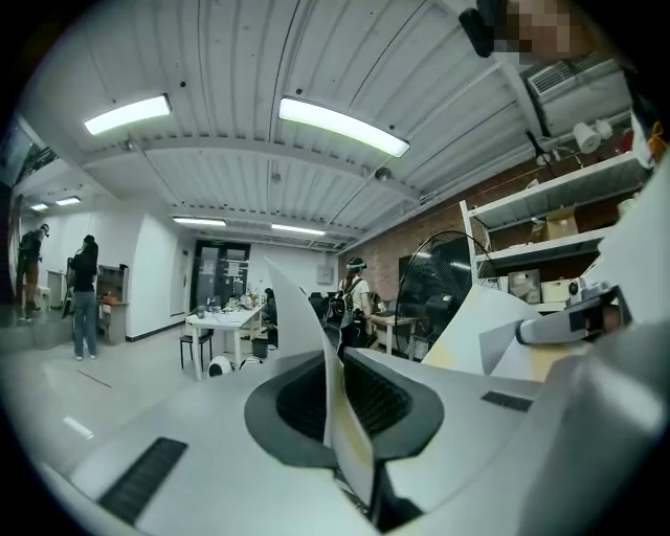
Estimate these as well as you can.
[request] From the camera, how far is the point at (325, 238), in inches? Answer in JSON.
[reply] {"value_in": 161.9}
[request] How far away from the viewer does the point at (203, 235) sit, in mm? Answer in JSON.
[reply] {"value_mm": 3483}
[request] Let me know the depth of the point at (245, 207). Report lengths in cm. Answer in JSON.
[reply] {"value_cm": 290.2}
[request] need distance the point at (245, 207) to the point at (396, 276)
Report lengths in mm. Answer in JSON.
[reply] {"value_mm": 3346}
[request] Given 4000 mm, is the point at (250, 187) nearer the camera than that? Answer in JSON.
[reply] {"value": true}
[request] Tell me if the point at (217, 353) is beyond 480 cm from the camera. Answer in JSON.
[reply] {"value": false}
